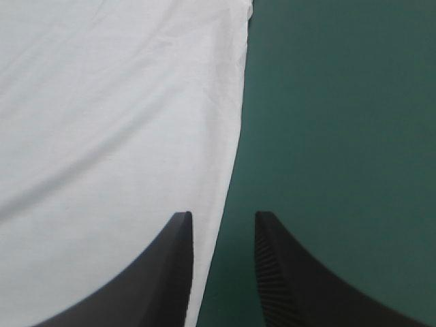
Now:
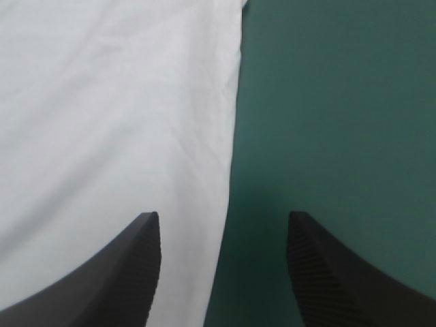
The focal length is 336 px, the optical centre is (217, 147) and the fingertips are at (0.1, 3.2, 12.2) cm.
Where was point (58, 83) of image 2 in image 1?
[130, 64]
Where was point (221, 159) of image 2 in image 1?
[236, 103]
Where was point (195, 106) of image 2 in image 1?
[218, 74]
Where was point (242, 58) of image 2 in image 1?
[248, 47]
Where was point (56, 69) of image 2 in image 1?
[129, 55]
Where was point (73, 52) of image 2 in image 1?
[141, 45]
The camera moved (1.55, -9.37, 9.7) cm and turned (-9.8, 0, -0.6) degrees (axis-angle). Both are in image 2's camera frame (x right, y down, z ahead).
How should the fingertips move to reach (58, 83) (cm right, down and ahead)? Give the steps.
Match in image 1: (130, 64)
Lens distortion: small
Corrected for the turn = (130, 64) rotated by (9.8, 0, 0.6) degrees = (126, -1)
Parallax in y = -1 - 83 = -84 px
Pixels from centre = -1 - 147 = -148 px
Depth = (focal length * move down - pixels from centre * move ahead) / parallax = (336 * (-9.37) - (-148) * 9.7) / (-84) = (-3148.32 - (-1435.6)) / (-84) = -1712.72 / (-84) = 20.4 cm
Right of the camera = (x - centre x) * depth / focal length = (58 - 217) * 20.4 / 336 = -9.7 cm
Down from the camera = (y - centre y) * depth / focal length = (83 - 147) * 20.4 / 336 = -3.9 cm
Offset = (right, down, depth) - fingertips = (-9.7, -3.9, 20.4) - (0.1, 3.2, 12.2) = (-9.8, -7.1, 8.2) cm
Would the fingertips close on that exact spot? no
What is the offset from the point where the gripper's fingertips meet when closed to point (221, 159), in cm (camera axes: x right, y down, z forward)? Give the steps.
Match in image 1: (236, 103)
Lens distortion: small
Corrected for the turn = (236, 103) rotated by (9.8, 0, 0.6) degrees = (238, 43)
Parallax in y = 43 - 159 = -116 px
Pixels from centre = 43 - 147 = -104 px
Depth = (focal length * move down - pixels from centre * move ahead) / parallax = (336 * (-9.37) - (-104) * 9.7) / (-116) = (-3148.32 - (-1008.8)) / (-116) = -2139.52 / (-116) = 18.4 cm
Right of the camera = (x - centre x) * depth / focal length = (221 - 217) * 18.4 / 336 = 0.2 cm
Down from the camera = (y - centre y) * depth / focal length = (159 - 147) * 18.4 / 336 = 0.7 cm
Offset = (right, down, depth) - fingertips = (0.2, 0.7, 18.4) - (0.1, 3.2, 12.2) = (0.1, -2.5, 6.2) cm
Would the fingertips close on that exact spot? no
